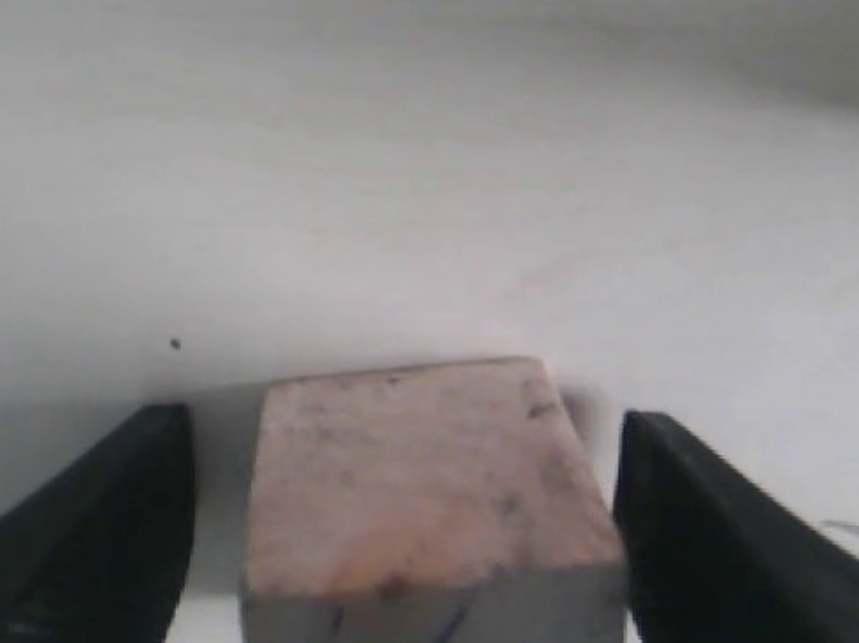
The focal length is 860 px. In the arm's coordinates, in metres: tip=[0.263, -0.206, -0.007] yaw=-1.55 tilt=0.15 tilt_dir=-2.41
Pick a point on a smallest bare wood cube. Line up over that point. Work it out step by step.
Smallest bare wood cube: pixel (434, 561)
Where the gripper would land: (417, 472)
Offset right in the image ~ -0.002 m
Offset up in the image ~ 0.014 m (measured in the arm's xy plane; from this camera angle, the point appears below the landing spot)
Image right, in the arm's axes = (cos(yaw), sin(yaw)) = (cos(-1.55), sin(-1.55)) = (0.021, -1.000)
Image up, in the arm's axes = (-sin(yaw), cos(yaw)) = (1.000, 0.021)
Move = offset right * image right + offset up * image up = -0.002 * (0.021, -1.000) + 0.014 * (1.000, 0.021) = (0.014, 0.002) m
Target = tip + move = (0.263, -0.206) + (0.014, 0.002) = (0.277, -0.204) m
Length of the move = sqrt(0.014**2 + 0.002**2) = 0.014 m
Lined up to begin with (within 0.02 m)? 0.014 < 0.02, so yes
